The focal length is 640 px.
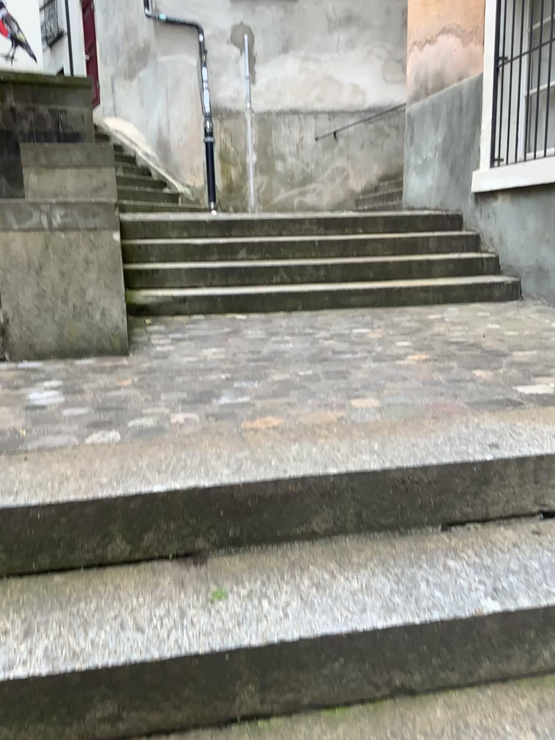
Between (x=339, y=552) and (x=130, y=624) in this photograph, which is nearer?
(x=130, y=624)

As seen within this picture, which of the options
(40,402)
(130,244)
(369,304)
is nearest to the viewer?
(40,402)

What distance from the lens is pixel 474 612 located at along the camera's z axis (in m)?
1.24

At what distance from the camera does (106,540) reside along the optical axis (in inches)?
54.2

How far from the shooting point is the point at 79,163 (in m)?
3.62

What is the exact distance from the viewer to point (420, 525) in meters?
1.52

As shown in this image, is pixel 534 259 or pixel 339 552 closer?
pixel 339 552

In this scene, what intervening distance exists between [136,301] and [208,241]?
0.91m

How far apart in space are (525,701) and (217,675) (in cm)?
59

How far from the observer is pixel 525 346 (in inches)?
115

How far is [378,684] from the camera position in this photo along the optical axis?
121 centimetres

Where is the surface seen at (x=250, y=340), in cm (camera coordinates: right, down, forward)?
(-14, -15, 326)

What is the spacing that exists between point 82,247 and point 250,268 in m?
1.99

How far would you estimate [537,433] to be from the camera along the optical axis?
1.71 meters

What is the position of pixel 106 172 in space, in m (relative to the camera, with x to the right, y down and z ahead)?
(-0.97, -1.12, 3.61)

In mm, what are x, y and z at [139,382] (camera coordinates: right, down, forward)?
(-514, 45, 2385)

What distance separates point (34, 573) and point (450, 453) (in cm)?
99

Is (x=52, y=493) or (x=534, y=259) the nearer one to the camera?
(x=52, y=493)

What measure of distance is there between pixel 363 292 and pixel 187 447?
2958 mm

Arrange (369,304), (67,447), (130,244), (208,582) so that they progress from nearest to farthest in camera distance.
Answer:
(208,582) → (67,447) → (369,304) → (130,244)

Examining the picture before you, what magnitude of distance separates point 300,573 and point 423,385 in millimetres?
1081

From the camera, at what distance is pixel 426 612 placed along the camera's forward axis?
1.24 metres

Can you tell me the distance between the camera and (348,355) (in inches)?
111
